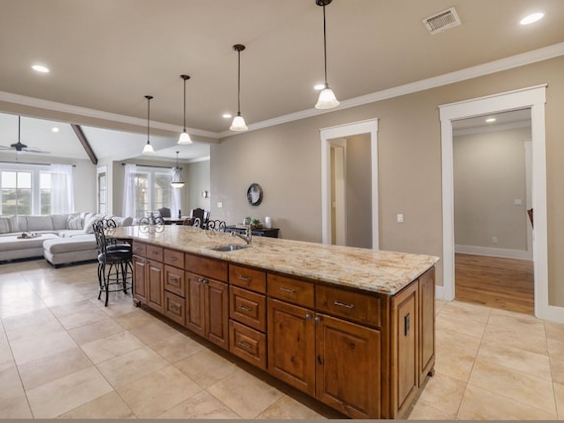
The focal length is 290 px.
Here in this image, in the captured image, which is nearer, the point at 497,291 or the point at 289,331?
the point at 289,331

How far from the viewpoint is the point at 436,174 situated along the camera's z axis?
3616mm

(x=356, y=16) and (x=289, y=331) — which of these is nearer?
(x=289, y=331)

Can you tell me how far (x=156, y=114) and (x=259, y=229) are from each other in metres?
2.74

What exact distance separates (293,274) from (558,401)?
186 centimetres

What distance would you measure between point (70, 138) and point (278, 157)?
23.7ft

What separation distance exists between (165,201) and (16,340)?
348 inches

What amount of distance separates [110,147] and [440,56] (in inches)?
357

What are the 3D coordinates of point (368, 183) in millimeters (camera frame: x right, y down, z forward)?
(1825, -584, 6150)

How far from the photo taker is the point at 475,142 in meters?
6.32

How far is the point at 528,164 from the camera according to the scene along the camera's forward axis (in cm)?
564

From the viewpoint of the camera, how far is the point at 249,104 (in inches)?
185

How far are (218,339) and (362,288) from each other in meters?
1.43

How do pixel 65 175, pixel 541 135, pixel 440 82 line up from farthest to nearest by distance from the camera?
pixel 65 175 > pixel 440 82 > pixel 541 135

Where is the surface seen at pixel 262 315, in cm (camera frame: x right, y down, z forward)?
(-13, 72, 203)

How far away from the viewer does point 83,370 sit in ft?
7.66

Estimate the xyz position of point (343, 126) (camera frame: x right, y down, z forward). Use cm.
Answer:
(95, -131, 450)

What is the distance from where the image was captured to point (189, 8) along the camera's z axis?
2.35m

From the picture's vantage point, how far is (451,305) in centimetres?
345

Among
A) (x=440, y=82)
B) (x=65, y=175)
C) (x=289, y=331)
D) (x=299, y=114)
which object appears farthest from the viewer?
(x=65, y=175)

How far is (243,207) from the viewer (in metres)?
6.25

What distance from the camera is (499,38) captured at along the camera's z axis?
270cm

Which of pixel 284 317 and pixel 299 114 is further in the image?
pixel 299 114
